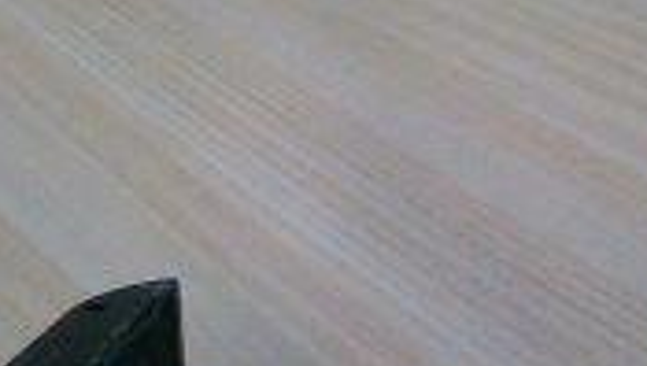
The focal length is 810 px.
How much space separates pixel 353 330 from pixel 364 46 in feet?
0.22

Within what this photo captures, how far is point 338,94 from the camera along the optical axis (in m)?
0.17

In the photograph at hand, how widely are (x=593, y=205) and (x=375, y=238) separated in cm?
3.9

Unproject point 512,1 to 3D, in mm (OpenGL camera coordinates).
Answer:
(41, 39, -176)

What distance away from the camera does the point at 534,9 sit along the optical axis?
0.569 feet

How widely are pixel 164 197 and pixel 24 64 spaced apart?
5.4cm

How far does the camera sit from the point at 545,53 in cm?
16.5

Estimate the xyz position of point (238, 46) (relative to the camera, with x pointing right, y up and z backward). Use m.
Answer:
(-0.017, 0.029, -0.178)

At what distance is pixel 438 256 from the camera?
136 mm

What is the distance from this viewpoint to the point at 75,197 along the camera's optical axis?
156 millimetres

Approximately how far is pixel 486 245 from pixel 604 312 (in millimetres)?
23

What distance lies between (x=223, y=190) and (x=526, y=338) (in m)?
0.06

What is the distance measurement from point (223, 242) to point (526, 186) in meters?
0.06

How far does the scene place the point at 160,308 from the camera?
83mm

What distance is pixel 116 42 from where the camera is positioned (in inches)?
7.26

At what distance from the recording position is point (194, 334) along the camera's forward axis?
133mm

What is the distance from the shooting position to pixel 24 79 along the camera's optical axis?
0.18 meters

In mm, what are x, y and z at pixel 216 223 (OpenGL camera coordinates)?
(-19, -8, -148)
